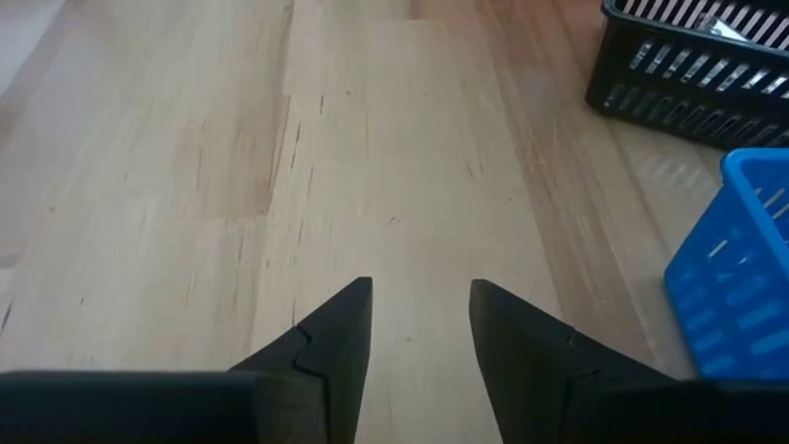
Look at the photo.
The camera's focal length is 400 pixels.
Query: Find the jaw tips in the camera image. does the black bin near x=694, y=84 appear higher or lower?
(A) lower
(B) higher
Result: (B) higher
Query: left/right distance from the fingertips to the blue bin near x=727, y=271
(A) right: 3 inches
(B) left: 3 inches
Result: (A) right: 3 inches
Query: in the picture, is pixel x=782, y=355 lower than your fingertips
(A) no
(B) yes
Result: (B) yes
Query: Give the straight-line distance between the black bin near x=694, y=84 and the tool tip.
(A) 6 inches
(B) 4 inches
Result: (A) 6 inches
